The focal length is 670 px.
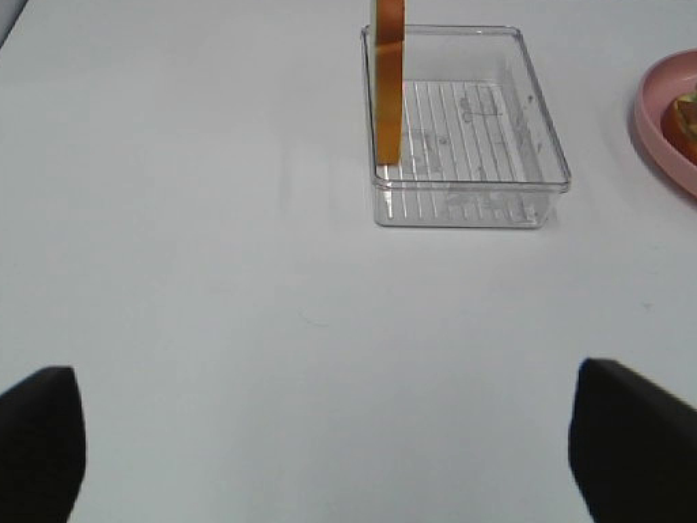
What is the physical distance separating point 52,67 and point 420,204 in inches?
13.67

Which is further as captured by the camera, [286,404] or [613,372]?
[286,404]

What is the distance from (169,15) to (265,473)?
1.504 ft

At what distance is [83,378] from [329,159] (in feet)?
0.793

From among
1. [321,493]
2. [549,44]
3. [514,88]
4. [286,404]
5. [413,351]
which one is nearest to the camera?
[321,493]

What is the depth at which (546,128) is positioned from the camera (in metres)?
0.492

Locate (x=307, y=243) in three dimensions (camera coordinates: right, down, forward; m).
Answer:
(-0.028, -0.012, 0.466)

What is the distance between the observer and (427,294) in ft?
1.463

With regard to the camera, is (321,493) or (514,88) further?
(514,88)

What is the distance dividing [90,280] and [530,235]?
30.4cm

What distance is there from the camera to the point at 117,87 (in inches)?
22.01

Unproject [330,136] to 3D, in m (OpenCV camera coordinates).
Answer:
(-0.014, -0.101, 0.538)

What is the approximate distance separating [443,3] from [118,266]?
431 millimetres

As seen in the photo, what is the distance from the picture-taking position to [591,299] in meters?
0.452

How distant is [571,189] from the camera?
517 millimetres

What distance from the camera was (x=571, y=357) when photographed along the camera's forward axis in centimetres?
42.2

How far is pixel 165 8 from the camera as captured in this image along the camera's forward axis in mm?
639

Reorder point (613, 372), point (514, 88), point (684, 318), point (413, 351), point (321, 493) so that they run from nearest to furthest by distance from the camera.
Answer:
point (613, 372)
point (321, 493)
point (413, 351)
point (684, 318)
point (514, 88)

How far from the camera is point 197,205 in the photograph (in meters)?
0.481

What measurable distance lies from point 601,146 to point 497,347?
0.224 metres

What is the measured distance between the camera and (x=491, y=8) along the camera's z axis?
674mm

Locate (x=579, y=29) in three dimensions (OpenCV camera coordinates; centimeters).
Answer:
(22.4, -22.6, 65.6)
